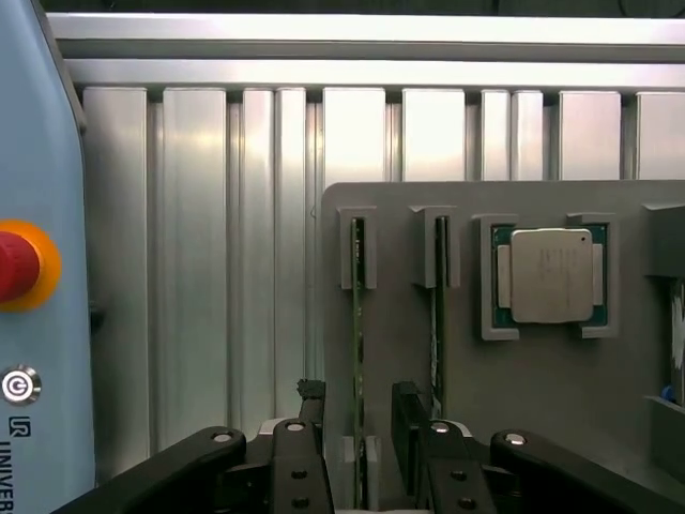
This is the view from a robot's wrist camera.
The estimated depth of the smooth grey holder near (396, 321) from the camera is 20.4 cm.
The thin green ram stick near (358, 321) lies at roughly 18.9 cm from the camera.
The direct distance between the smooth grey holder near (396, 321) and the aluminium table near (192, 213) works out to 11.4 cm.
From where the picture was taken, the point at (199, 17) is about 20.8 cm away.
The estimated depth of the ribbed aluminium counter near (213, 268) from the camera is 21.1 cm.
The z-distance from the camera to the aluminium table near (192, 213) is 21.0 cm.
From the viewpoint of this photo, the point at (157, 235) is 21.1 cm away.
